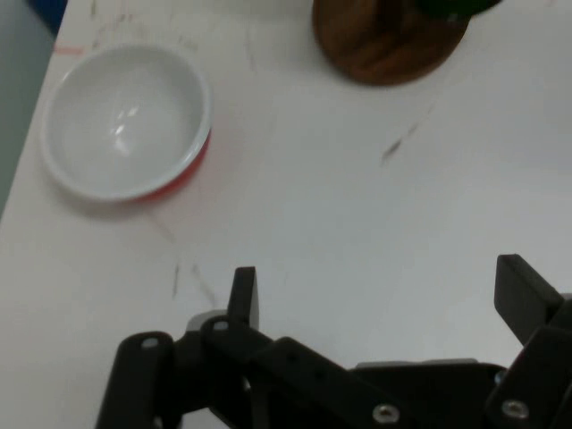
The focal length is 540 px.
In this image, which is closer: pixel x=308, y=321 or the bowl @ x=126, y=120?
pixel x=308, y=321
In this image, which is closer: pixel x=332, y=324 or pixel x=168, y=103?
pixel x=332, y=324
Camera distance of pixel x=268, y=101?
approx. 49.9cm
Camera distance of pixel x=265, y=30?
approx. 52.5cm
